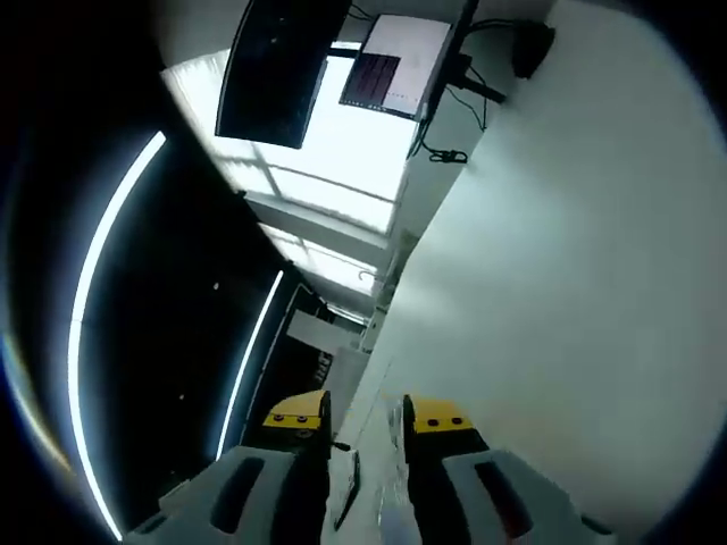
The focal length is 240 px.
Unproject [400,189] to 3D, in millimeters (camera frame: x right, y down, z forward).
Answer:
(145, -594, 1479)

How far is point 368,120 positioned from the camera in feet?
3.602

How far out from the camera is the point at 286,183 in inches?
77.01

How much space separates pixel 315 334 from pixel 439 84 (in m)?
5.464

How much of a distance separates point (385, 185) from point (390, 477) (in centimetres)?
162.6

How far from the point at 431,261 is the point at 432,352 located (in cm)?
27.0

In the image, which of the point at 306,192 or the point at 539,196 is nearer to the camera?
the point at 539,196

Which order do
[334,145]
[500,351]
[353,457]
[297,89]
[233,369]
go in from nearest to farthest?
1. [500,351]
2. [353,457]
3. [297,89]
4. [334,145]
5. [233,369]

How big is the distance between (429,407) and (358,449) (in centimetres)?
41.4

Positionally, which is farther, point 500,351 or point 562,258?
point 500,351

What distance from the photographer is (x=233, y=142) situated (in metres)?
1.547

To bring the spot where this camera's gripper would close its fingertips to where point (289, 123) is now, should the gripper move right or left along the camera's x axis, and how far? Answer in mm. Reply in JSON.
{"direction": "left", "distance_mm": 271}

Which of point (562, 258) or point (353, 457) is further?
point (353, 457)

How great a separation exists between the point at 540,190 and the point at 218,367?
4.080 metres

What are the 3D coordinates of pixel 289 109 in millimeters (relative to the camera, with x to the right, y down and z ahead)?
(-259, -499, 536)

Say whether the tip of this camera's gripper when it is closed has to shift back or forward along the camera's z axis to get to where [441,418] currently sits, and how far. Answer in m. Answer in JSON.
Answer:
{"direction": "back", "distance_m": 0.047}

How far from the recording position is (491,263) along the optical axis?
194mm

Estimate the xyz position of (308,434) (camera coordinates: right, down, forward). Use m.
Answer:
(-0.025, 0.054, 0.070)

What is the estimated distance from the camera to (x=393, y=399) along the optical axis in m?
0.317

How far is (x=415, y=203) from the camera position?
1550 mm

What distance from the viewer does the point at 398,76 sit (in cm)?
48.2

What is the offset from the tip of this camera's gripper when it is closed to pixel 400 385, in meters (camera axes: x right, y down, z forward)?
(0.020, 0.092, 0.188)

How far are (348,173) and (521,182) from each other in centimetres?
158.3

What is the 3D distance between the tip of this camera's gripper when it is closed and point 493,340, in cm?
6.7

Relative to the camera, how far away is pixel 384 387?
42.5cm

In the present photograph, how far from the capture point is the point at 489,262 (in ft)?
0.656

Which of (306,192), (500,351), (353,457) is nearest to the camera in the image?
(500,351)
